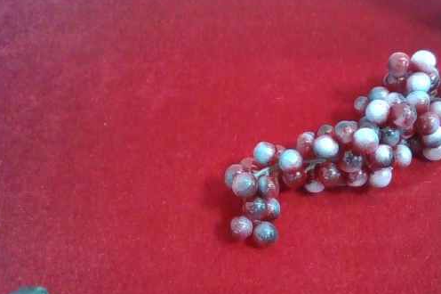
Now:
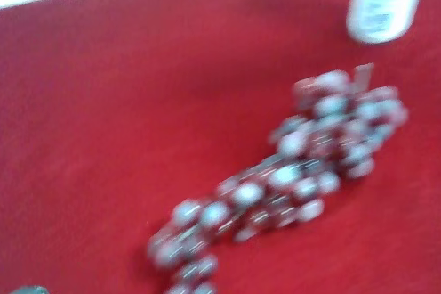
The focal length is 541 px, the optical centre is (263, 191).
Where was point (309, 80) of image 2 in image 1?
[404, 55]
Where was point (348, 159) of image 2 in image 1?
[431, 137]
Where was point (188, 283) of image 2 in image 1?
[253, 218]
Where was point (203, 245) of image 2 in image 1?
[274, 187]
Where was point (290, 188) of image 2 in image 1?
[367, 150]
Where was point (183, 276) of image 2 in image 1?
[251, 211]
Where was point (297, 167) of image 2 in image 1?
[376, 132]
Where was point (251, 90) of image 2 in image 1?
[339, 60]
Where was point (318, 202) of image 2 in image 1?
[391, 173]
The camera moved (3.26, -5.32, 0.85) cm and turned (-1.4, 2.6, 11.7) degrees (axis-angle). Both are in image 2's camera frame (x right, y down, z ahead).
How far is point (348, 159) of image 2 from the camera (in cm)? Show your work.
Match in image 1: (431, 137)
Lens distortion: small
With the camera's turn undone = (431, 137) rotated by (1.4, -2.6, -11.7) degrees = (390, 94)
Parallax in y = 94 - 159 = -65 px
Pixels from centre = 94 - 191 = -97 px
Depth = (focal length · move down - pixels from centre · move ahead) / parallax = (541 · (-5.32) - (-97) · 0.85) / (-65) = (-2878.12 - (-82.45)) / (-65) = -2795.67 / (-65) = 43.0 cm
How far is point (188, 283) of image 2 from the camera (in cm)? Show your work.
Match in image 1: (253, 218)
Lens distortion: small
With the camera's turn undone = (253, 218) rotated by (1.4, -2.6, -11.7) degrees = (233, 209)
Parallax in y = 209 - 283 = -74 px
Pixels from centre = 209 - 191 = 18 px
Depth = (focal length · move down - pixels from centre · move ahead) / parallax = (541 · (-5.32) - 18 · 0.85) / (-74) = (-2878.12 - 15.3) / (-74) = -2893.42 / (-74) = 39.1 cm
